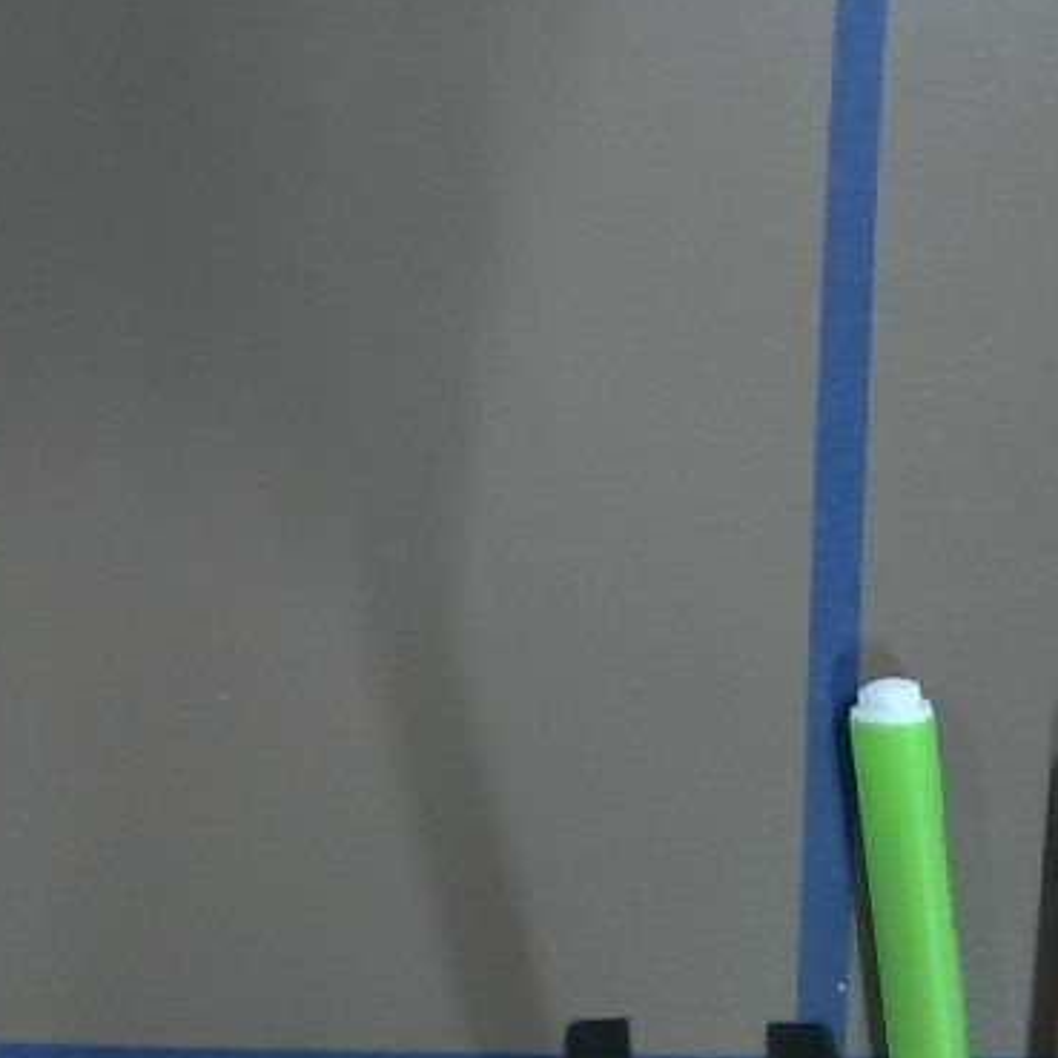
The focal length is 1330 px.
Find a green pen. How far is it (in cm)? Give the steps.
Pixel: (893, 721)
Edge pixels: (866, 878), (946, 870)
Size in pixels = sqrt((946 - 866)**2 + (878 - 870)**2) = 80 px
Actual size ~ 1.5 cm
Distance = focal length * actual size / size in pixels = 1330 * 1.5 / 80 = 24.9 cm
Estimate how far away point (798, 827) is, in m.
0.25
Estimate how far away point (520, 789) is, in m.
0.25
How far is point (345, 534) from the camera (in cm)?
24.6
